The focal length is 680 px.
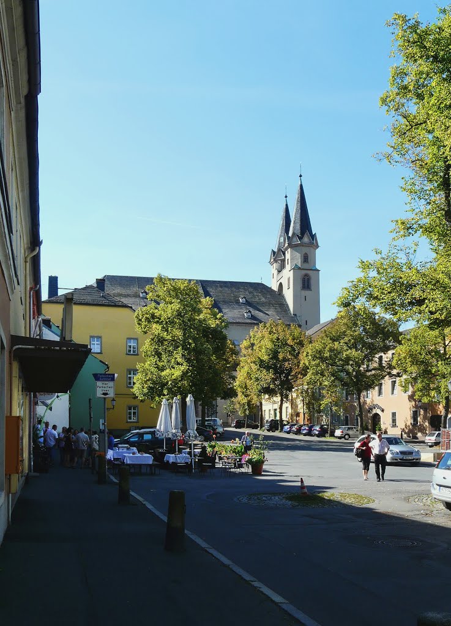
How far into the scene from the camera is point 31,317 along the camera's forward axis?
23.9 metres

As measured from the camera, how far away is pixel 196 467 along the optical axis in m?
28.7

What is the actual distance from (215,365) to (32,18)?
47.7m

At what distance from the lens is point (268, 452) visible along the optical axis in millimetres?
42531

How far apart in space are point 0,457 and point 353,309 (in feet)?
68.6

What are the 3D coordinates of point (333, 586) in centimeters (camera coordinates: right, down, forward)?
(131, 332, 820)

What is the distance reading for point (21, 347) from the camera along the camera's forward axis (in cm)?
1120

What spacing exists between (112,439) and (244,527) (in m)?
19.8

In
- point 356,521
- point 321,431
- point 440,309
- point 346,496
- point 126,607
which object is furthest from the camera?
point 321,431

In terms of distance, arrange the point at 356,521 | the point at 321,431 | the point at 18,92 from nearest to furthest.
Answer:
1. the point at 18,92
2. the point at 356,521
3. the point at 321,431

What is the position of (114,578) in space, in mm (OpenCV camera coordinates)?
(-1304, 3123, 7969)

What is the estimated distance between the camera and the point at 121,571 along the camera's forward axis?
834 centimetres

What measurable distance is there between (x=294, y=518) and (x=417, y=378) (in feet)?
80.5

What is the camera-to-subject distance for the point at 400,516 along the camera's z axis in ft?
48.0

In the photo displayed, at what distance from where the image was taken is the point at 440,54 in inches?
825

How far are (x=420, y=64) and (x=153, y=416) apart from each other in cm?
4293

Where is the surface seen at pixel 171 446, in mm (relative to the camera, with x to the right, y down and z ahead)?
(-2615, 6493, 32875)

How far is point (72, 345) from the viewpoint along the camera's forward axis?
1158cm

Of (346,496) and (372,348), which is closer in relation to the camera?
(346,496)

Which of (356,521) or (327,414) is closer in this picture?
(356,521)

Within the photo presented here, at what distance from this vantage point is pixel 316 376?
63.3 meters

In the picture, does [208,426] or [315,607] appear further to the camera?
[208,426]

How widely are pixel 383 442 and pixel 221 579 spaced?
16.2m
